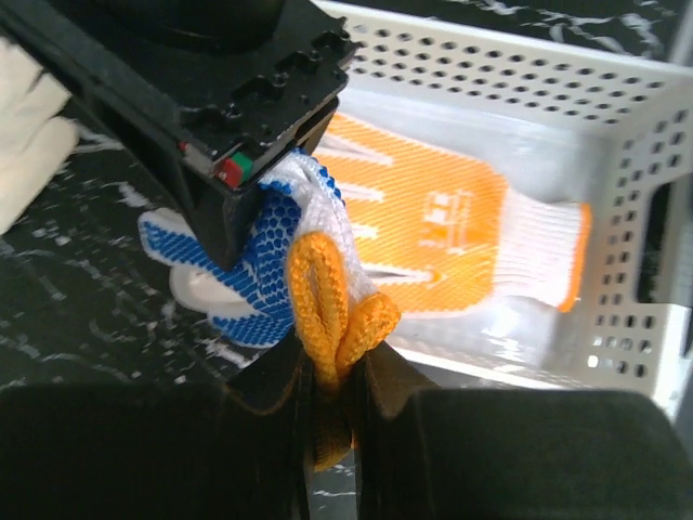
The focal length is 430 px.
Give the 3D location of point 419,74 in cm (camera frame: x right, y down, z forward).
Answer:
(6.1, -14.2, 31.7)

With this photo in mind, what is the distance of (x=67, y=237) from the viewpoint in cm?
35.0

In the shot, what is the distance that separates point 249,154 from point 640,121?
31.1 cm

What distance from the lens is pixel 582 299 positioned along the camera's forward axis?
1.046ft

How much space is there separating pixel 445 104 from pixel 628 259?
0.177 meters

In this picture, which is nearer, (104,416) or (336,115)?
(104,416)

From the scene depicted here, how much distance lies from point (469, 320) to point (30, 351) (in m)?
0.350

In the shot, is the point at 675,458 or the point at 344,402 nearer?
the point at 675,458

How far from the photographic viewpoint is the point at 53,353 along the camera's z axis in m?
0.339

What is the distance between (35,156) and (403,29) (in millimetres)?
312

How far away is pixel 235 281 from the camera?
0.661 feet

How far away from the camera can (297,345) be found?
0.344 ft

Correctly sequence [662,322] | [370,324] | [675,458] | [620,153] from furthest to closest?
[620,153] → [662,322] → [370,324] → [675,458]

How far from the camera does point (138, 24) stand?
0.328ft

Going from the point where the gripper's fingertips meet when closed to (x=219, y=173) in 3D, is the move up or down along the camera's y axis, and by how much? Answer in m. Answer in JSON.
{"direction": "up", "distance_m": 0.043}

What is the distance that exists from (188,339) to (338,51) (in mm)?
262

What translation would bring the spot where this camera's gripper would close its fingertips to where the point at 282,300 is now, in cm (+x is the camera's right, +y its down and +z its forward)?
(-2.3, -0.3, 3.4)

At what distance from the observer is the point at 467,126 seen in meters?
0.340

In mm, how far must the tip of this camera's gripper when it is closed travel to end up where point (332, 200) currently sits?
47

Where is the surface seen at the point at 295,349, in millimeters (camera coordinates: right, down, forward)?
(-10, 21, 102)

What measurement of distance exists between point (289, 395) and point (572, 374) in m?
0.303

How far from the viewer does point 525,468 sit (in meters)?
0.030

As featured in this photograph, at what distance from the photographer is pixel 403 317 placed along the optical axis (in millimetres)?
319

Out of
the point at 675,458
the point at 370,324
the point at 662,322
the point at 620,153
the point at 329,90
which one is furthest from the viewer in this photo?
the point at 620,153

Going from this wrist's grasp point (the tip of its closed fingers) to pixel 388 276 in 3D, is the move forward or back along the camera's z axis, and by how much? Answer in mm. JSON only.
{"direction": "forward", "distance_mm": 168}

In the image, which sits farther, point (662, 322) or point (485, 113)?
point (485, 113)

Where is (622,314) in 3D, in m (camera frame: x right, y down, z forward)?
(0.188, 0.034, 0.278)
